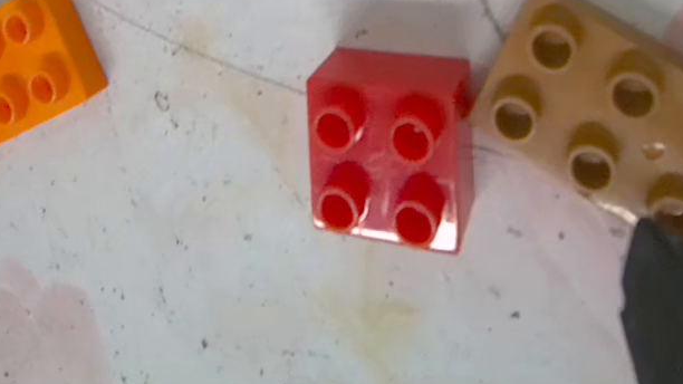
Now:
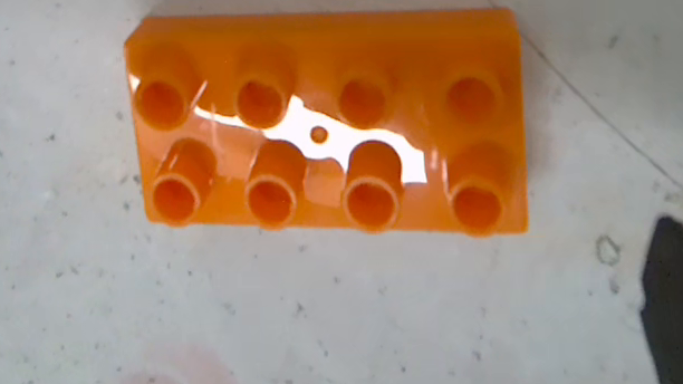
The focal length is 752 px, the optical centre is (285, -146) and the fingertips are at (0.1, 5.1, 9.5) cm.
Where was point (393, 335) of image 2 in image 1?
[90, 207]
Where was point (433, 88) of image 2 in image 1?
[30, 29]
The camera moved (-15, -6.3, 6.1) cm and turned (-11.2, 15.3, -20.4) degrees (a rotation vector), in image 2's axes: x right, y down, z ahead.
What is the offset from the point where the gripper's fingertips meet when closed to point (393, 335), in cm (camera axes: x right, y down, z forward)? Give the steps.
In image 1: (90, 207)
Lens distortion: small
Without the rotation = (90, 207) rotated by (11.2, -15.3, 20.4) degrees = (-220, -54)
Parallax in x = -220 - 393 = -613 px
Pixels from centre = -220 - 285 = -505 px
Depth = (focal length · move right - pixels from centre · move ahead) / parallax = (752 · (-15) - (-505) · 6.1) / (-613) = (-11280 - (-3080.5)) / (-613) = -8199.5 / (-613) = 13.4 cm
Right of the camera ≈ 1.9 cm
Down from the camera ≈ 8.0 cm
Offset = (right, down, depth) - fingertips = (1.9, 8.0, 13.4) - (0.1, 5.1, 9.5) = (1.8, 2.9, 3.9) cm
Between the fingers? no
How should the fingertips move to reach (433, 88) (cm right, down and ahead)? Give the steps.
In image 1: (30, 29)
Lens distortion: small
Without the rotation = (30, 29) rotated by (11.2, -15.3, 20.4) degrees = (-240, -255)
Parallax in x = -240 - 433 = -673 px
Pixels from centre = -240 - 285 = -525 px
Depth = (focal length · move right - pixels from centre · move ahead) / parallax = (752 · (-15) - (-525) · 6.1) / (-673) = (-11280 - (-3202.5)) / (-673) = -8077.5 / (-673) = 12.0 cm
Right of the camera ≈ 2.4 cm
Down from the camera ≈ 3.5 cm
Offset = (right, down, depth) - fingertips = (2.4, 3.5, 12.0) - (0.1, 5.1, 9.5) = (2.3, -1.6, 2.5) cm
Between the fingers? no
